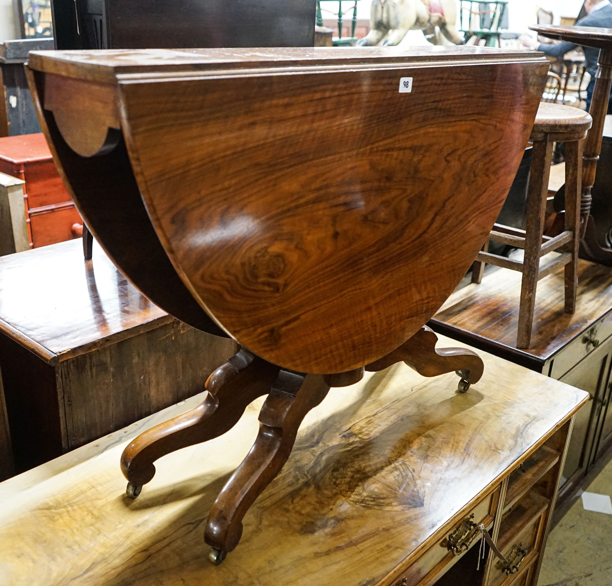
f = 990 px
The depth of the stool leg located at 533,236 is 100 in.
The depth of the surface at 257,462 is 69 in.
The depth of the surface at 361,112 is 63 in.
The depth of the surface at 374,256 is 68 in.
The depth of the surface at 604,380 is 116 in.
